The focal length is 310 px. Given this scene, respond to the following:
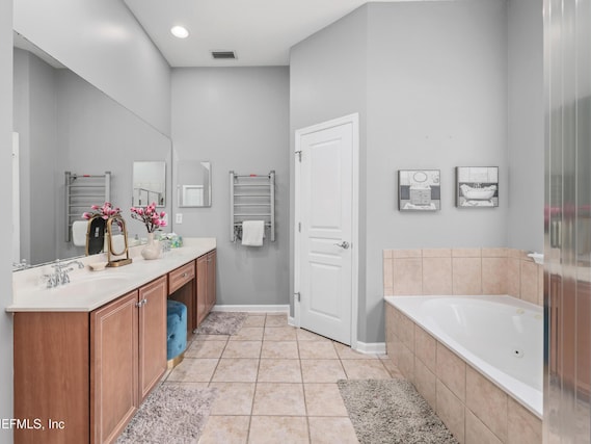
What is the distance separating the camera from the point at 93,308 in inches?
50.2

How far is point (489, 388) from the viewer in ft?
4.59

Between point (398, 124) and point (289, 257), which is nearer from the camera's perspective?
point (398, 124)

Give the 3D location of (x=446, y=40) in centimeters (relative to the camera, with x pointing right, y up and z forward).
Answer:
(126, 152, 263)

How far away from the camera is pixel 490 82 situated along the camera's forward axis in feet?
8.69

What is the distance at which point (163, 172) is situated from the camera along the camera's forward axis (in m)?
3.30

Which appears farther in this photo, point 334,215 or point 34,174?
point 334,215

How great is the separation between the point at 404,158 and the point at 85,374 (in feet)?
8.35

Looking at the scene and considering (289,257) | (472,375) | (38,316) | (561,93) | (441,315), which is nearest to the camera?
(561,93)

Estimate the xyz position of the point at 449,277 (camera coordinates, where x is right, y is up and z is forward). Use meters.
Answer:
(1.29, -0.46, 2.66)

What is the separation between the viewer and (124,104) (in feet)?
8.44

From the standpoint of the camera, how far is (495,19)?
2.64 m

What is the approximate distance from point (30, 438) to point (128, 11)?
307 cm

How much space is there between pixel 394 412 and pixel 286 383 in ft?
2.32

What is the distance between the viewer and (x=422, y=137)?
263 centimetres

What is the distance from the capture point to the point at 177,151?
3.62m

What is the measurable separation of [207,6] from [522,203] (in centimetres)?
308

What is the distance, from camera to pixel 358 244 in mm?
2672

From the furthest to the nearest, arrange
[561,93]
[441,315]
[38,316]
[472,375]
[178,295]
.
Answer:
[178,295], [441,315], [472,375], [38,316], [561,93]

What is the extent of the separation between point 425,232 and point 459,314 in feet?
2.26

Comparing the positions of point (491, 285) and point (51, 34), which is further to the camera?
point (491, 285)

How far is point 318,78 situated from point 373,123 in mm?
791

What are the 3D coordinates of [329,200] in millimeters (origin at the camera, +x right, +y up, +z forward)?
(314, 204, 2878)
